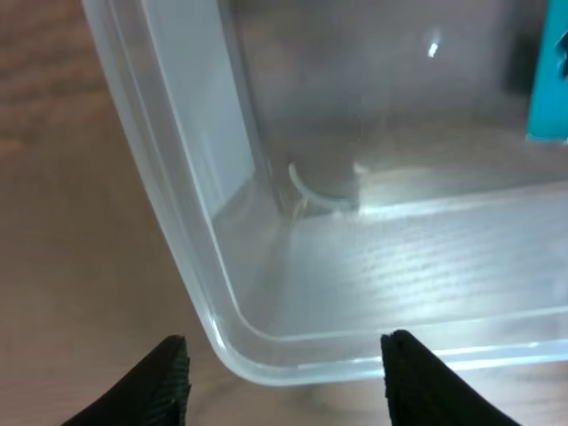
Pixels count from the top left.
the point at (x=439, y=129)/the point at (x=402, y=404) closer to camera - the point at (x=402, y=404)
depth to the point at (x=79, y=356) - 26.4 centimeters
the point at (x=198, y=339) or the point at (x=326, y=79) nearer camera - the point at (x=326, y=79)
viewer distance to the point at (x=70, y=327) - 25.5 centimeters
straight-line distance the point at (x=198, y=339) to the point at (x=326, y=79) - 17.6 centimeters
